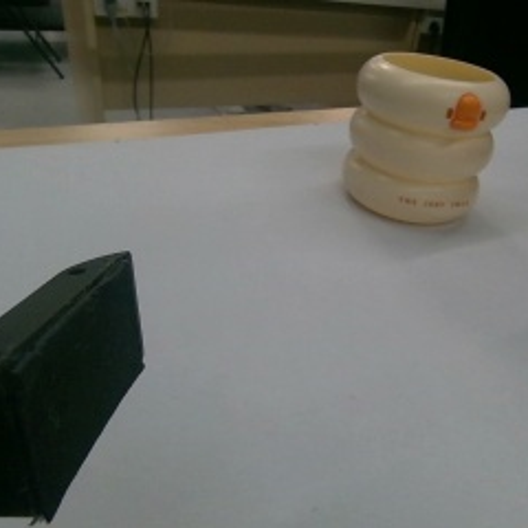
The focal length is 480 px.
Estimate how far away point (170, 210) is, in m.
0.33
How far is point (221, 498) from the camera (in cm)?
16.6
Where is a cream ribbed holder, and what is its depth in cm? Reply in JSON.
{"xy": [434, 100], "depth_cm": 28.9}
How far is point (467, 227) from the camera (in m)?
0.36
